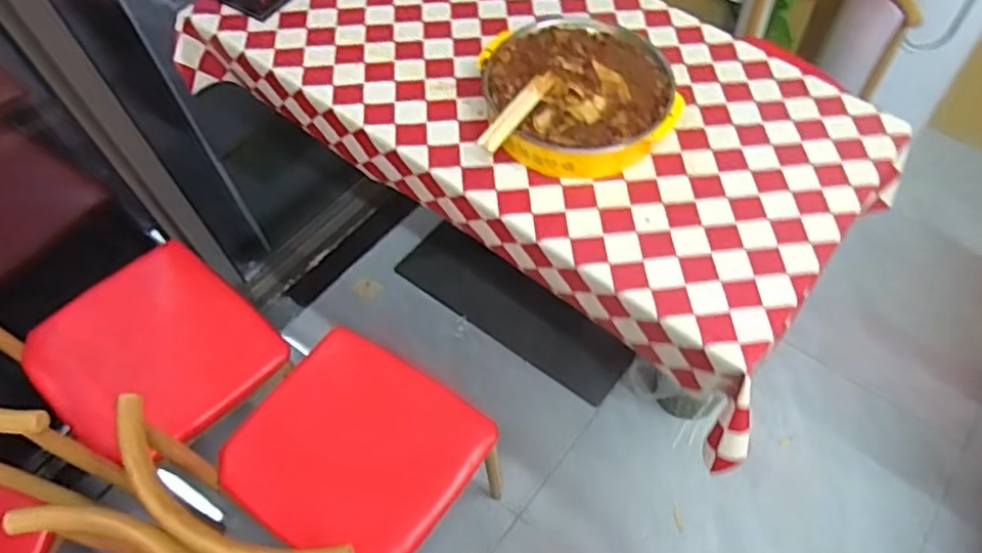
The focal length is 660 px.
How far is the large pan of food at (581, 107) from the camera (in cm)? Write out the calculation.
Edges: (485, 97), (682, 97)
Real size ~ 33.0 cm
Apparent size = 682 - 485 = 197 px
Depth = focal length * real size / apparent size = 660 * 33.0 / 197 = 110.6 cm
